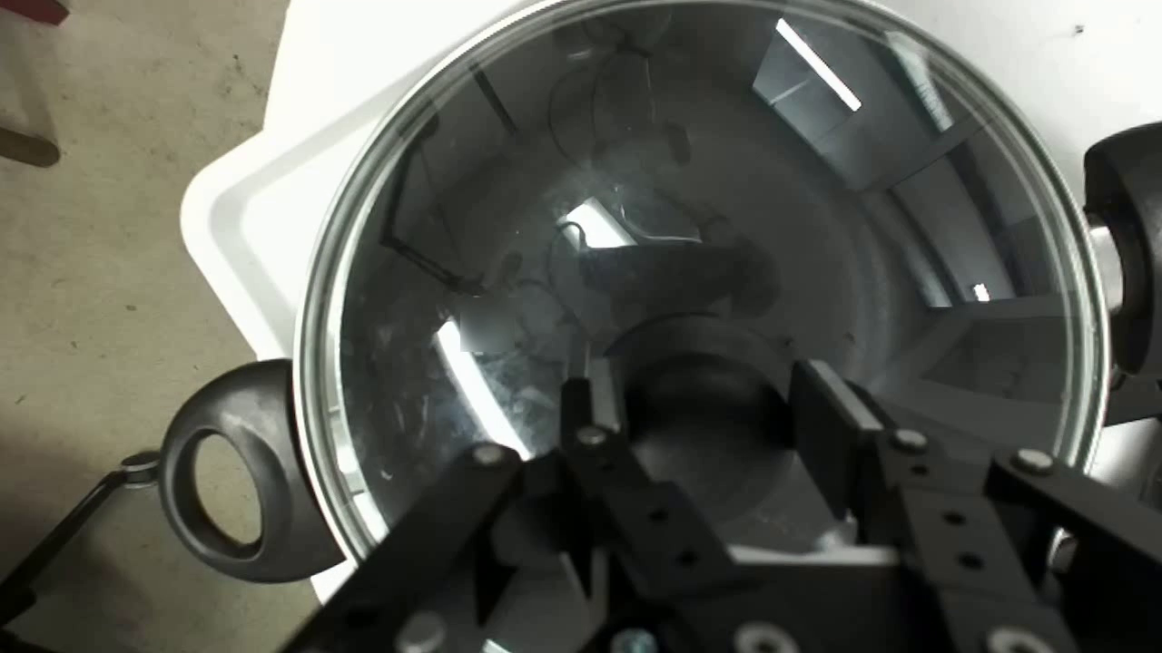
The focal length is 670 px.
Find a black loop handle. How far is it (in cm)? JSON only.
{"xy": [240, 409], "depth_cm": 25.0}
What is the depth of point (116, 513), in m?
1.25
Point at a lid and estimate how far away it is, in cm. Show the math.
Pixel: (740, 161)
Edge pixels: (306, 300), (1067, 197)
Apparent span = sqrt((1067 - 306)^2 + (300 - 197)^2) = 768 px
True span ≈ 24.7 cm
Depth = focal length * true span / apparent span = 670 * 24.7 / 768 = 21.5 cm
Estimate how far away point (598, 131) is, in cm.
22.5
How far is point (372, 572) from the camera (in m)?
0.09
